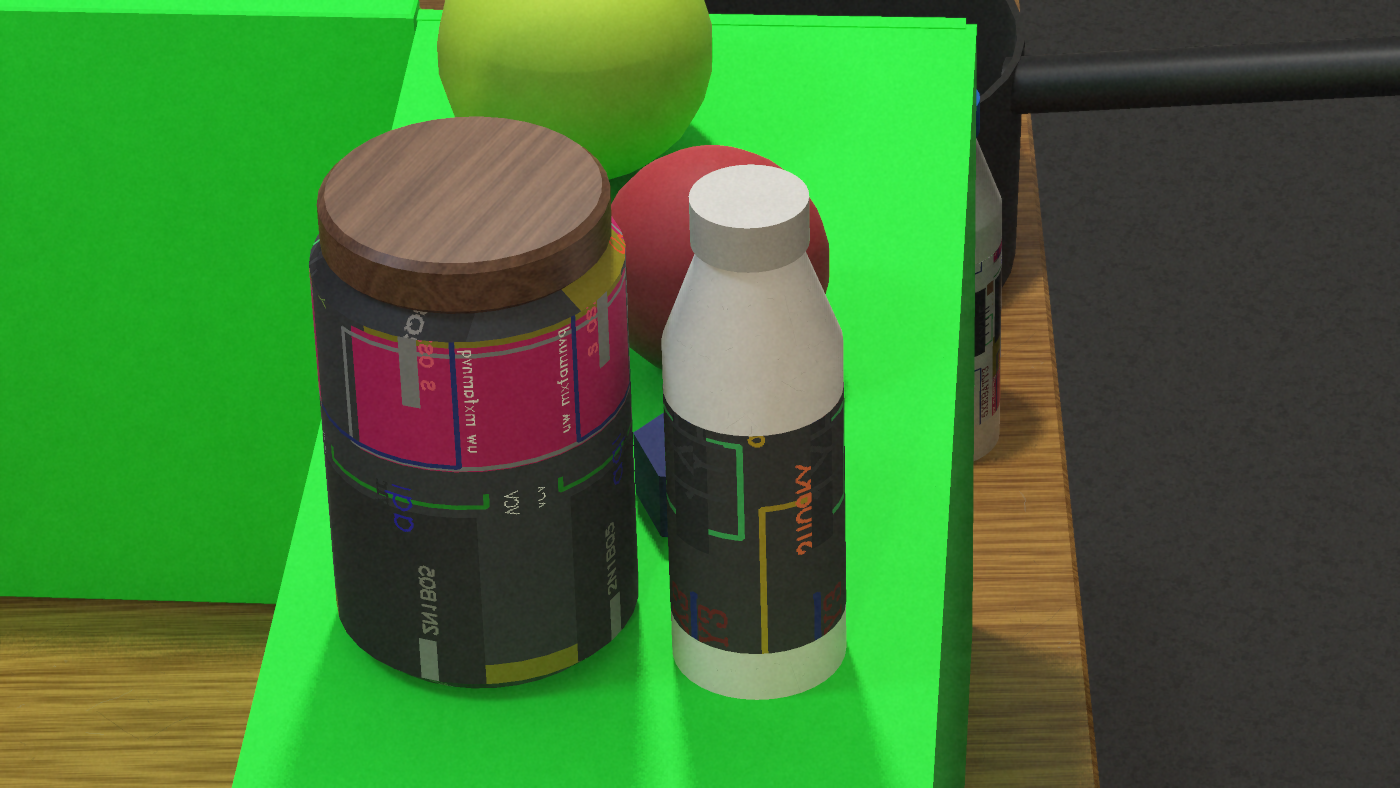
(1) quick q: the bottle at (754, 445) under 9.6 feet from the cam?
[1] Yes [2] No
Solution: [1] Yes
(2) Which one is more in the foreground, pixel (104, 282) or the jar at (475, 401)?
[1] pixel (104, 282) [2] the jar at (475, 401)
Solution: [2] the jar at (475, 401)
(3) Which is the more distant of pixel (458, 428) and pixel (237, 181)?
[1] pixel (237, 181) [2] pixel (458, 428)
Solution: [1] pixel (237, 181)
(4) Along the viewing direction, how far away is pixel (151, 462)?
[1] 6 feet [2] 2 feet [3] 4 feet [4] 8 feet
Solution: [1] 6 feet
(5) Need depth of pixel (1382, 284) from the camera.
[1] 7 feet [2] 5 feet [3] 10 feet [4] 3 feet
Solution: [3] 10 feet
